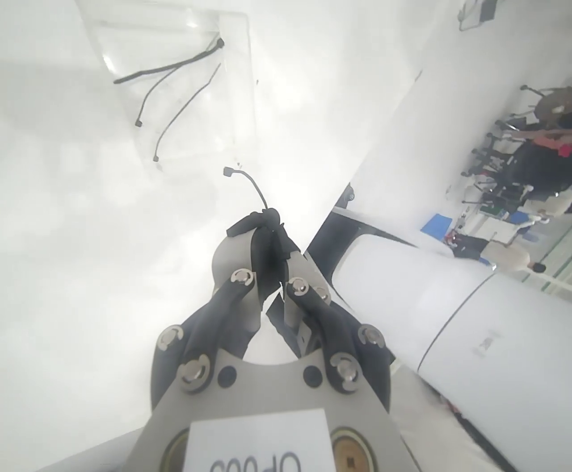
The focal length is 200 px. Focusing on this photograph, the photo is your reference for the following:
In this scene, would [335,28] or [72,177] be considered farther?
[335,28]

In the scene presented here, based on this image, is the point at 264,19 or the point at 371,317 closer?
the point at 264,19

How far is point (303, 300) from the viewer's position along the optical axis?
0.276 feet

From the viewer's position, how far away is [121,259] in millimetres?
199

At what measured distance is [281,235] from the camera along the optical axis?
0.416 ft

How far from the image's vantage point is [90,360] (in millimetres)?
230

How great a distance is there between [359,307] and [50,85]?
46.5 centimetres

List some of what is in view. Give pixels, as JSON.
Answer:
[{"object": "clear plastic sheet", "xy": [233, 90]}, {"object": "black zip tie", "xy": [254, 185]}]

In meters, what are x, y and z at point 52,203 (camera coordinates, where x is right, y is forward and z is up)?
(-0.170, 0.152, 0.024)

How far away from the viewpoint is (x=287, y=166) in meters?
0.262

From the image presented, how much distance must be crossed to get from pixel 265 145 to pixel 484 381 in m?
0.403

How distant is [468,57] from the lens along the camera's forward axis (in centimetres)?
161.1

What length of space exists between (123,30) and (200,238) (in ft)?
0.577

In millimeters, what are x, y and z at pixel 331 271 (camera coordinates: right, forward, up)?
(127, 450, -84)

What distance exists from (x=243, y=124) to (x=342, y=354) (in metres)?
0.214

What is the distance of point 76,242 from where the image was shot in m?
0.172

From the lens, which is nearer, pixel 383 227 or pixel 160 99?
pixel 160 99

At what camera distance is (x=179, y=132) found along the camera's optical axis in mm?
177
